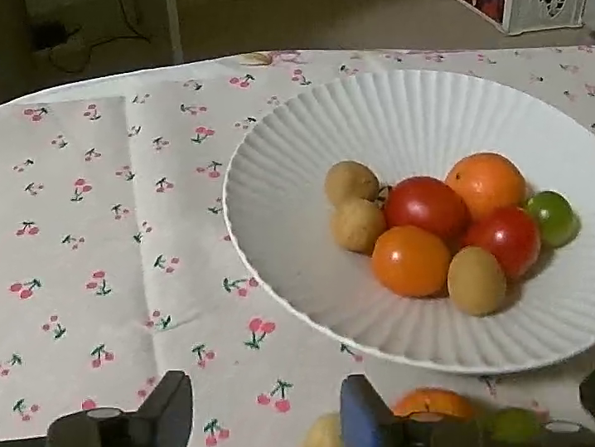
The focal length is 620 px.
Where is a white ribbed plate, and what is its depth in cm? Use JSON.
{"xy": [397, 122], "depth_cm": 34.7}
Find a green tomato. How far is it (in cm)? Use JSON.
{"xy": [558, 223], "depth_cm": 27.1}
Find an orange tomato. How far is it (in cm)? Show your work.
Location: (410, 260)
Edges: (372, 253), (447, 270)
Size in the image = √((447 − 372)² + (270 − 253)²) = 77 px
Actual size ≈ 3.4 cm
Depth = focal length × actual size / size in the image = 620 × 3.4 / 77 = 27.4 cm
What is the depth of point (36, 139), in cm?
39.5
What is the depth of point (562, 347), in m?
0.219
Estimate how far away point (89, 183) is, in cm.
36.4
